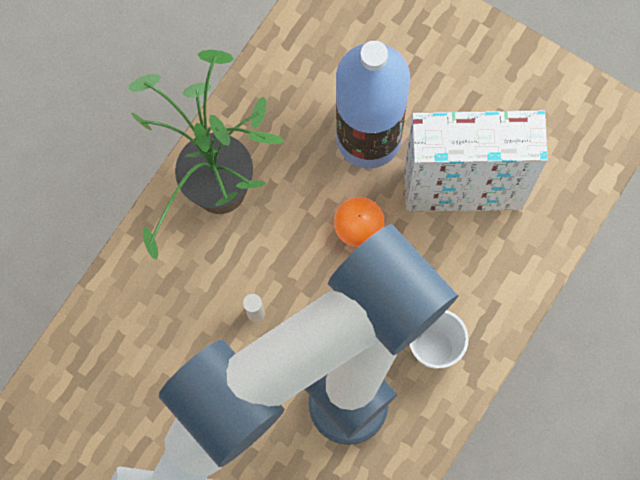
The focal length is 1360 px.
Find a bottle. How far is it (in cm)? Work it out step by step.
Position in the image: (371, 104)
Endpoints: (336, 105), (406, 105)
Size in the image = 406 - 336 = 70 px
Physical size ≈ 8.5 cm
Depth = focal length · physical size / size in the image = 1360 · 8.5 / 70 = 165.1 cm
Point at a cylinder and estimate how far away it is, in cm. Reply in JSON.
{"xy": [254, 307], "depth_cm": 171.0}
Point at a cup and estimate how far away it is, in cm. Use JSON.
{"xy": [441, 342], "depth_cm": 176.9}
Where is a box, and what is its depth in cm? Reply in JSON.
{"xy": [474, 160], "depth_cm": 159.0}
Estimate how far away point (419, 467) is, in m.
1.736
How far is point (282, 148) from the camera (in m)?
1.838
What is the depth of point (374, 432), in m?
1.716
